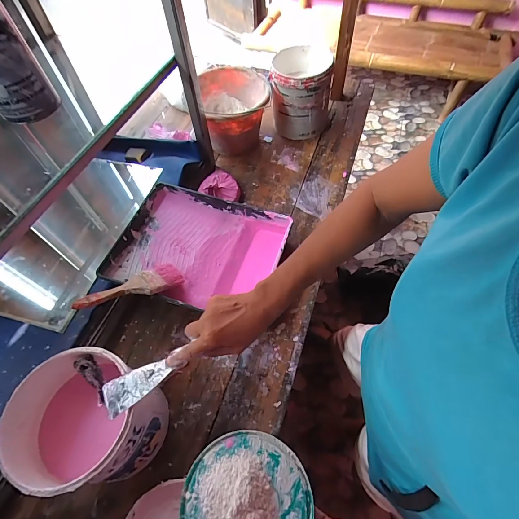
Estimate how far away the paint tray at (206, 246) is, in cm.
71.9
